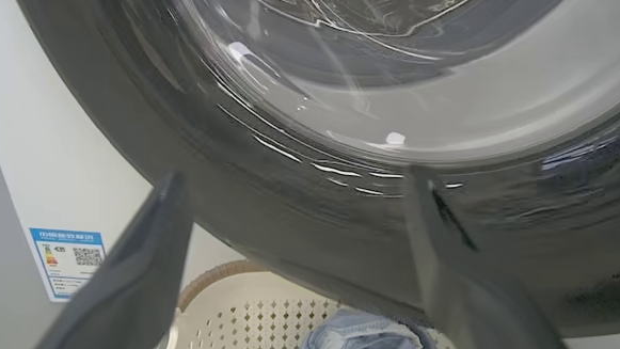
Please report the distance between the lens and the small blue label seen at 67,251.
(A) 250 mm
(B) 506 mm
B
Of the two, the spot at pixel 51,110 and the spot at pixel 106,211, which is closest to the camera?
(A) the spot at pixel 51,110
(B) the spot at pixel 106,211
A
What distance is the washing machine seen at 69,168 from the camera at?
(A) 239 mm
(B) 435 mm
B
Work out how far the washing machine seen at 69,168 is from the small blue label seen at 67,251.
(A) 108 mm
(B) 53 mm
A
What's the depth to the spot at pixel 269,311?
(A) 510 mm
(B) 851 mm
A
